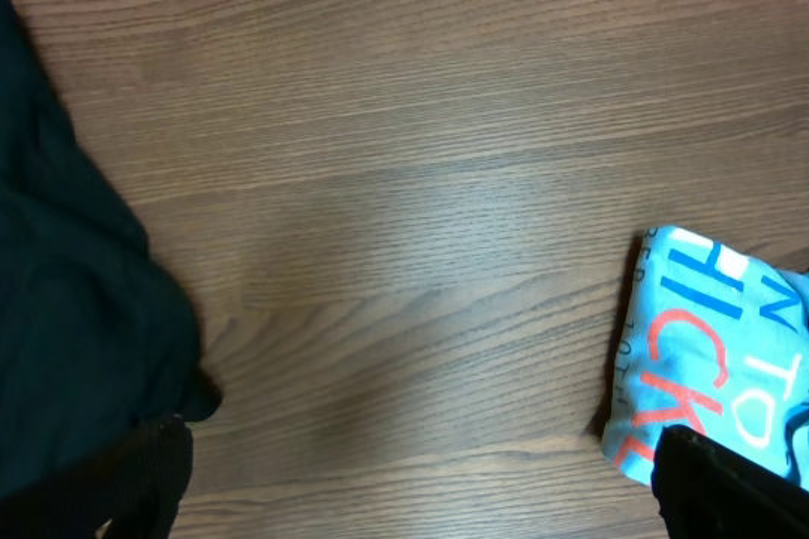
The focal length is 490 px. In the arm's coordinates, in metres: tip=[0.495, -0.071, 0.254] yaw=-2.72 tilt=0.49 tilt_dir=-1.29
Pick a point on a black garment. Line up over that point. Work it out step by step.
Black garment: at (72, 346)
Where the gripper would land: (395, 329)
Error right in the picture: about -0.206 m
Error up in the picture: about -0.010 m
Picture right, in the arm's axes = (cos(yaw), sin(yaw)) = (cos(-2.72), sin(-2.72)) = (-0.912, -0.409)
Picture up, in the arm's axes = (-sin(yaw), cos(yaw)) = (0.409, -0.912)
Move = error right * picture right + error up * picture up = -0.206 * (-0.912, -0.409) + (-0.010) * (0.409, -0.912) = (0.184, 0.093) m
New position = tip + move = (0.495, -0.071) + (0.184, 0.093) = (0.679, 0.022) m
Length of the move = sqrt(0.184^2 + 0.093^2) = 0.206 m
Lined up to begin with (within 0.02 m)? 0.206 >= 0.02, so no
